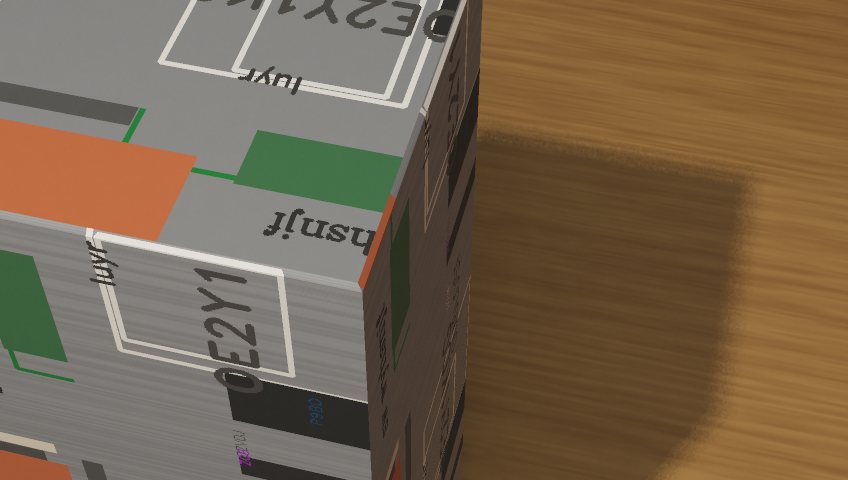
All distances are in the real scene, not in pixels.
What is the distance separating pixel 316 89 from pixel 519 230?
0.753 feet

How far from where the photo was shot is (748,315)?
405 millimetres

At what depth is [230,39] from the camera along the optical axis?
0.679 feet

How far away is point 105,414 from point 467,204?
0.258 feet

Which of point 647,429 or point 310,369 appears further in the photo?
point 647,429

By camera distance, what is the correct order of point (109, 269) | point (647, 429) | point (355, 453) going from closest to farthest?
point (109, 269), point (355, 453), point (647, 429)

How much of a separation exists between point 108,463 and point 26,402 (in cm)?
1.8

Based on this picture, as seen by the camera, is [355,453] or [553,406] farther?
[553,406]

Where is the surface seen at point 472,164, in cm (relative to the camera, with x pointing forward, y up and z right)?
(25.7, 1.4, 0.9)

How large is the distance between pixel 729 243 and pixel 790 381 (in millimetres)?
51

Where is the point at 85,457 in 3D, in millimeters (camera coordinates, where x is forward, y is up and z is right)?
(232, -36, -56)

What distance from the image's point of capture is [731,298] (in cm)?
40.8

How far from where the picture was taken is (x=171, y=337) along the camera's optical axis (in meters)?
0.197

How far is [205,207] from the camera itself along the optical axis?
0.610 ft

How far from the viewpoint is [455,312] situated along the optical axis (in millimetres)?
274

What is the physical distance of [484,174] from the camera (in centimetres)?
43.9

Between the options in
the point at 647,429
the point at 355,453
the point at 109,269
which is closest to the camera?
the point at 109,269

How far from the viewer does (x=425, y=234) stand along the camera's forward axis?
0.718 ft

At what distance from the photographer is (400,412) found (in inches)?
9.02

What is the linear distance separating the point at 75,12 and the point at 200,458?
0.235 ft

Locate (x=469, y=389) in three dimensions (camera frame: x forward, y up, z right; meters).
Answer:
(0.388, -0.041, 0.013)
